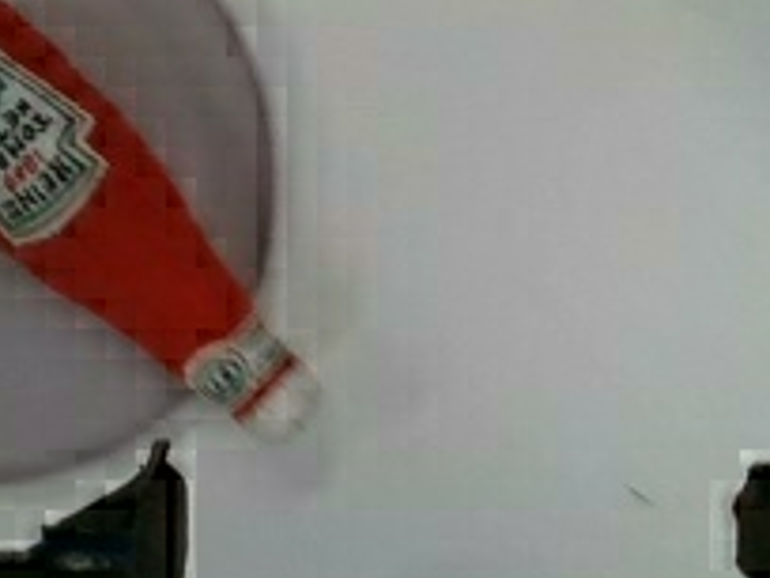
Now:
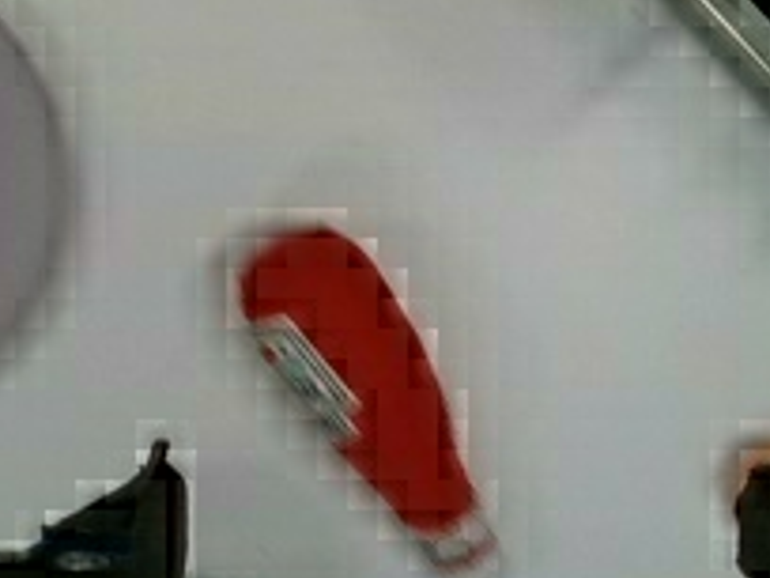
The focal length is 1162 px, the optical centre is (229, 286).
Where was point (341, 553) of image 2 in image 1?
out of view
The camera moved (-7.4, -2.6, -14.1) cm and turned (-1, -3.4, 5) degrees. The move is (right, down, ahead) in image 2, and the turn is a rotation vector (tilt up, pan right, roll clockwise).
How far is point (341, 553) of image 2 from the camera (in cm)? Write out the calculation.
Match in image 1: out of view, so can't triangulate
Estimated depth ~ 56.7 cm
